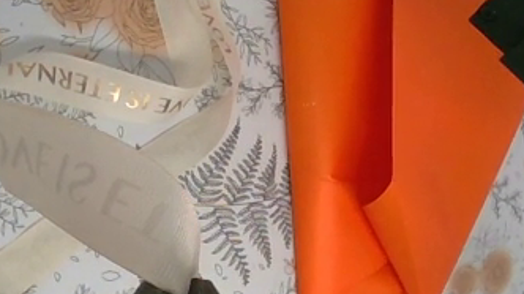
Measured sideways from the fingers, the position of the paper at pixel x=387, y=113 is 4.7 inches to the right.
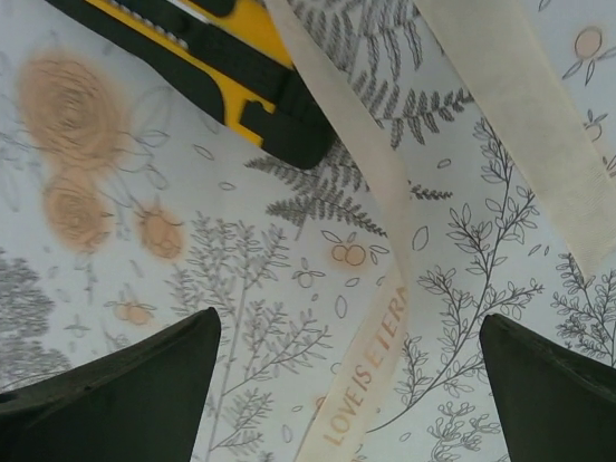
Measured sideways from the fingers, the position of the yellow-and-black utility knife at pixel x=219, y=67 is 1.6 inches to the left.
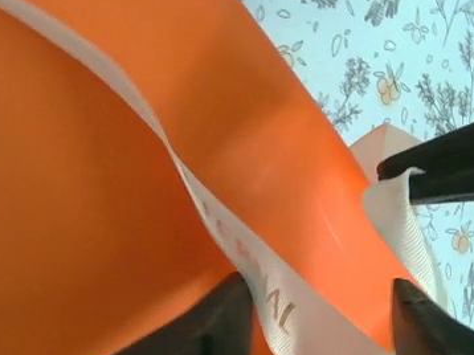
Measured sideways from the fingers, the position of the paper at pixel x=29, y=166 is 2.7 inches to the left.
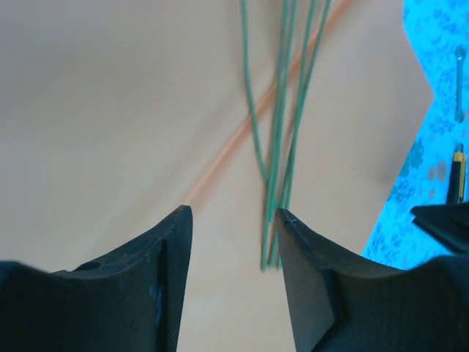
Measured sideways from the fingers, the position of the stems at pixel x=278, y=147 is 2.0 inches to the right.
